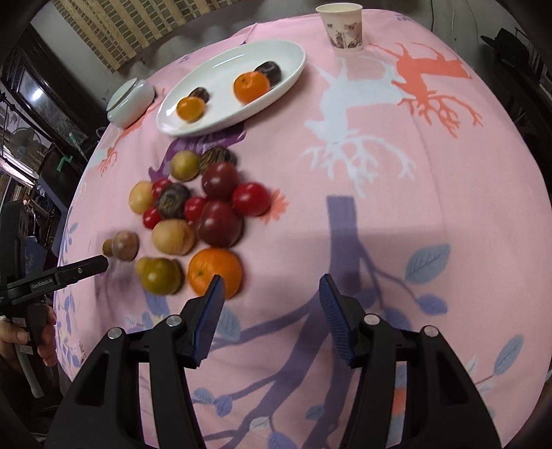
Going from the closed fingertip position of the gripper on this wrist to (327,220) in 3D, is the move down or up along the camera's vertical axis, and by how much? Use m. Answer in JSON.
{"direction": "up", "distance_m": 0.041}

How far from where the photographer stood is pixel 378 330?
0.067 meters

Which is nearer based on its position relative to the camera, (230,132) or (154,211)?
(154,211)

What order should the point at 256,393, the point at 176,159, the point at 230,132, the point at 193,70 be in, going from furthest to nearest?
the point at 193,70 → the point at 230,132 → the point at 176,159 → the point at 256,393

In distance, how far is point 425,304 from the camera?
12.0 centimetres

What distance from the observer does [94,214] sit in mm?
306

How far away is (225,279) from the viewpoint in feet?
0.500

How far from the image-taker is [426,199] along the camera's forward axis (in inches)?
5.61

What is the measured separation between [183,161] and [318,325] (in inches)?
8.44

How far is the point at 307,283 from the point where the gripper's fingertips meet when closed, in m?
0.039

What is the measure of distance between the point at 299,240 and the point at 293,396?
0.425 feet

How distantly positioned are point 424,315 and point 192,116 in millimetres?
351

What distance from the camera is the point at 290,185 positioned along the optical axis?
0.625 ft

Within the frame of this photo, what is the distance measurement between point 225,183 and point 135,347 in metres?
0.148

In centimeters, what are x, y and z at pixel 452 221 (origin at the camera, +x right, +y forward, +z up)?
(14.7, 12.9, 0.4)

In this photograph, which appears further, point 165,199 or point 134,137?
point 134,137

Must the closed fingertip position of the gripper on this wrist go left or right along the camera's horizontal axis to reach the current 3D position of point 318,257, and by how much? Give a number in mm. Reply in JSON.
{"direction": "right", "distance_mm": 34}

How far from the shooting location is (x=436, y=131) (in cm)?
15.2

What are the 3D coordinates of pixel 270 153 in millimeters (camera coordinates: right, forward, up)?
(-3, 212, 75)

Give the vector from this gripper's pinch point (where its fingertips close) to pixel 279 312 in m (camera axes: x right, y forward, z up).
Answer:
(0.003, 0.027, -0.031)

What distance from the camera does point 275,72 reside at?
233 millimetres

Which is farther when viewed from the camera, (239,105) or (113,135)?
(113,135)

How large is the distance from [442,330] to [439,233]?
0.253 ft

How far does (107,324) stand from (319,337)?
0.286 m

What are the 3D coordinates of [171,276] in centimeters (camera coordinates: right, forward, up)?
(-9.6, 17.7, -4.7)

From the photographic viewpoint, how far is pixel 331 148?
0.622 feet

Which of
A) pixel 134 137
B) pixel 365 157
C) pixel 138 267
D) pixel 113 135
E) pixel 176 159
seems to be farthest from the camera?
pixel 113 135
